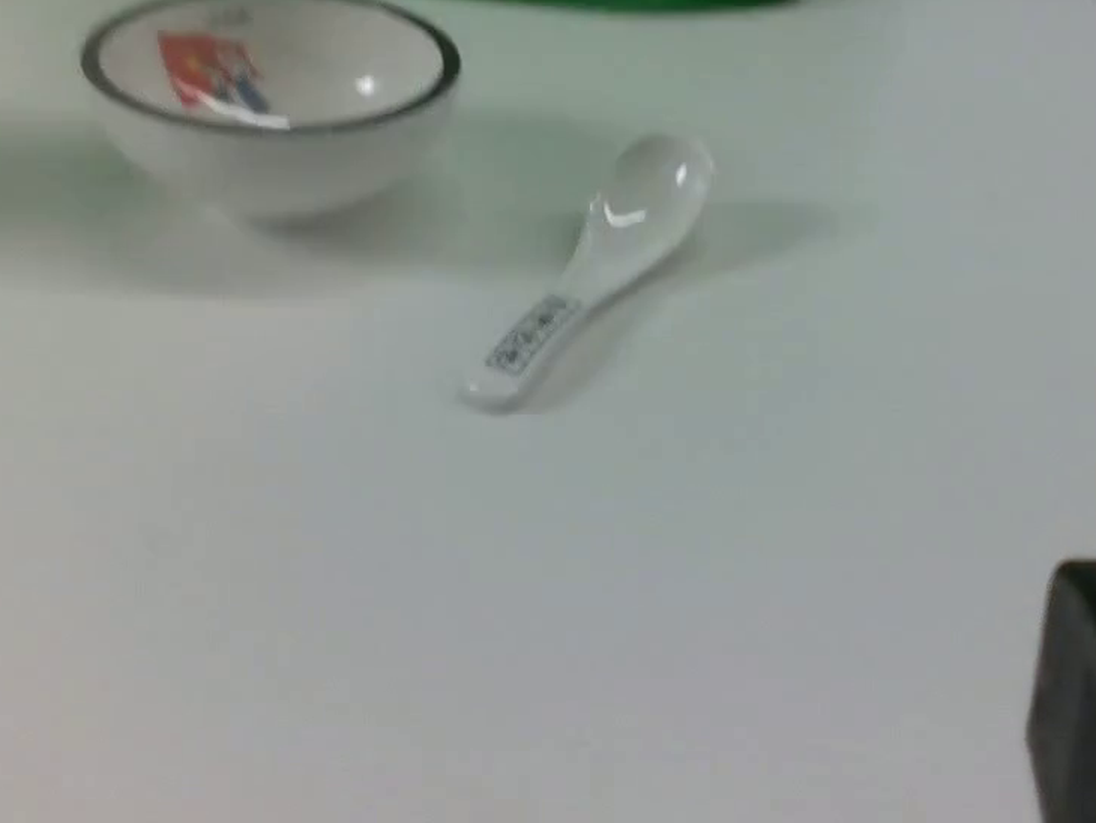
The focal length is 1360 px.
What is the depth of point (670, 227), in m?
0.43
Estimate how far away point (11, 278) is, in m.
0.38
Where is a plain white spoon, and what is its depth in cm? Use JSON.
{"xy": [644, 209], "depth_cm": 43.3}
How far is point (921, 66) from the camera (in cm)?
57.3
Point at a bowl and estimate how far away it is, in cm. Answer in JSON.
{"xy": [277, 84], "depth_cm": 45.2}
